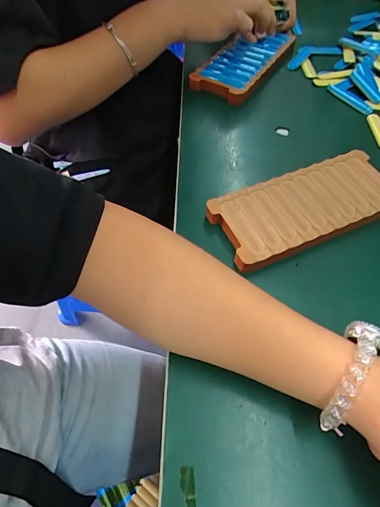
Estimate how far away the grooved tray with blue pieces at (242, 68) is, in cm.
44.6
